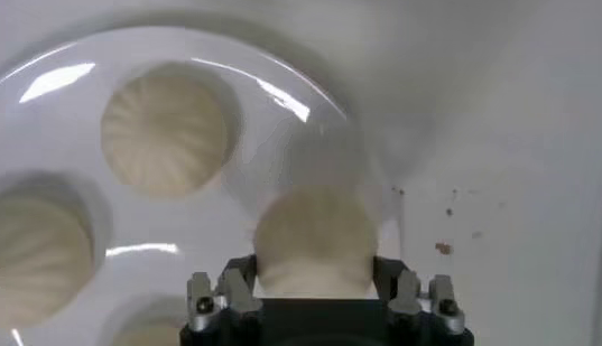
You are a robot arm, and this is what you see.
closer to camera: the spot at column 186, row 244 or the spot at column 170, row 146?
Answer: That would be the spot at column 170, row 146.
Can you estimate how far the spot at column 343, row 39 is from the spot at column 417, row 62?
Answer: Looks like 2.5 inches.
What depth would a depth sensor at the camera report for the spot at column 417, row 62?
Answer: It's 11.5 inches away.
